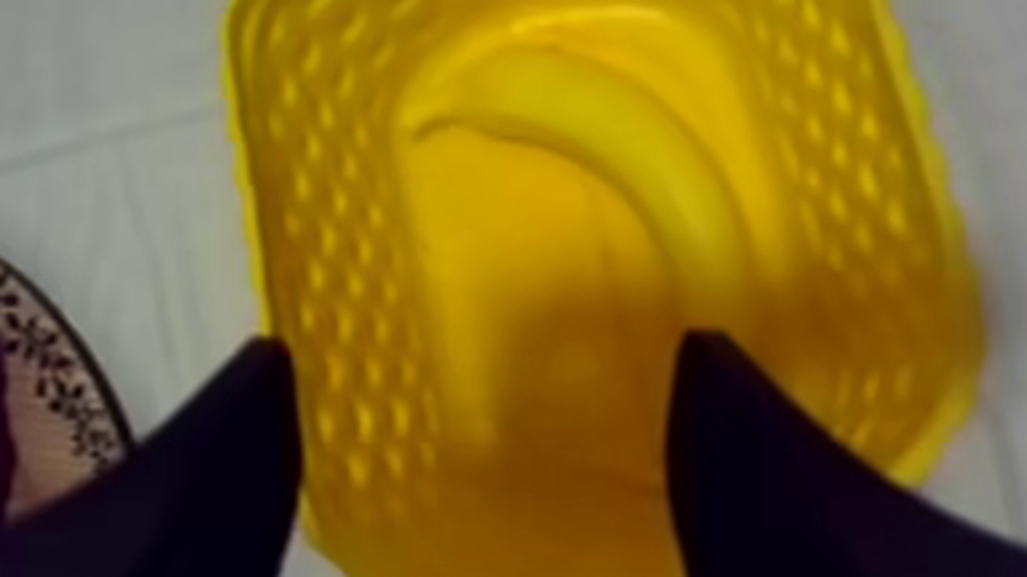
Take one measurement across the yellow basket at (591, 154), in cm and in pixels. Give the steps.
Real size ≈ 18.0 cm
Edge pixels: (258, 273), (929, 141)
Apparent size = √((929 − 258)² + (273 − 141)²) = 684 px
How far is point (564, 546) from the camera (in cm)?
30.6
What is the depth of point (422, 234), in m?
0.371
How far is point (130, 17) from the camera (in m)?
0.420
